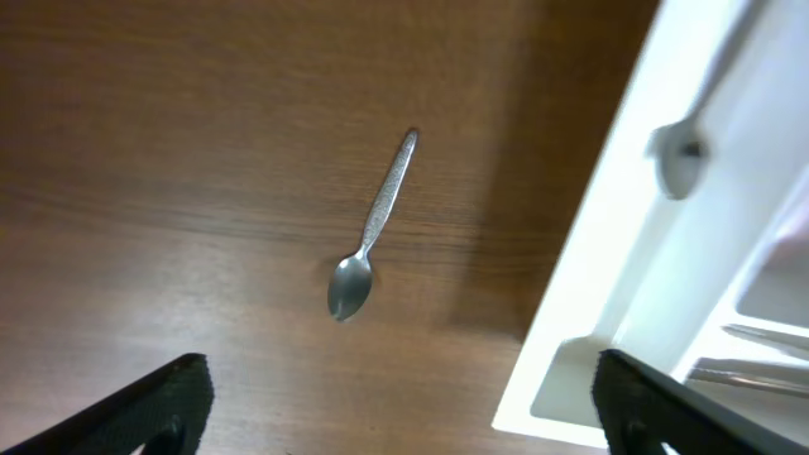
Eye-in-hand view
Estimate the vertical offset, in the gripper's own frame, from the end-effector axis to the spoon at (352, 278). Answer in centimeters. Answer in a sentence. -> In the gripper's own frame, the vertical correction needed to align with the spoon at (352, 278) is 8.2cm down.
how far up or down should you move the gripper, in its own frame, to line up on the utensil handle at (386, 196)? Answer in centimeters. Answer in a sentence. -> The gripper's vertical error to the utensil handle at (386, 196), expressed in its own frame, is 2.2cm down.
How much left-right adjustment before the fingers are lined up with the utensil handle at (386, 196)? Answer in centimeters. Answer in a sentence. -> The horizontal offset in the image from the tool tip to the utensil handle at (386, 196) is 1.2cm left.
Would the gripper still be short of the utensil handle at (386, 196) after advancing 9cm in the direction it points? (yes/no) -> Yes
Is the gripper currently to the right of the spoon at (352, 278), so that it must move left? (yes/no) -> Yes
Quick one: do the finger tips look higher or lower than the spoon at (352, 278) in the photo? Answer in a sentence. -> In the photo, the finger tips appear lower than the spoon at (352, 278).
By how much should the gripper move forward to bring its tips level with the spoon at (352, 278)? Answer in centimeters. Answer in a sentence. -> The approach-axis offset between the TCP and the spoon at (352, 278) is 16.6cm.
